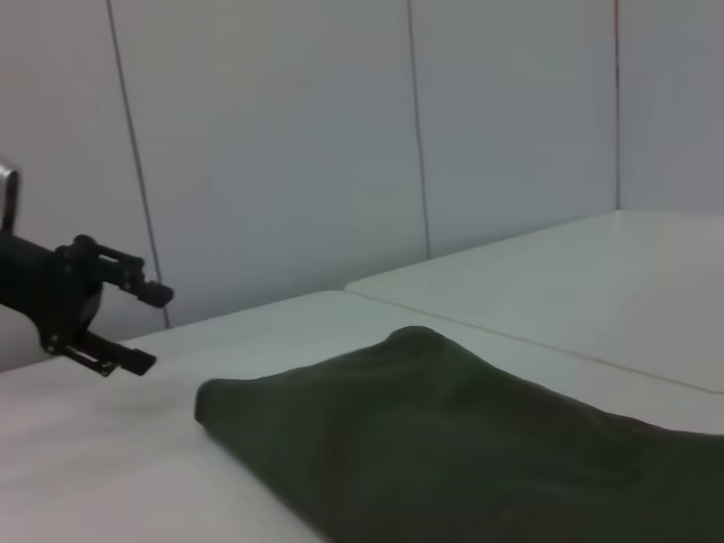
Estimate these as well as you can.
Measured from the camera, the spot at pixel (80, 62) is 30.9 in away.
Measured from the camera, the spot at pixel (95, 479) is 18.2 in away.
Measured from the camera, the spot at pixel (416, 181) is 40.5 in away.
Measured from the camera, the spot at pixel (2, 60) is 29.4 in away.
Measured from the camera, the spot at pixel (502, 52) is 42.1 in away.
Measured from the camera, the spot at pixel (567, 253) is 38.0 in away.
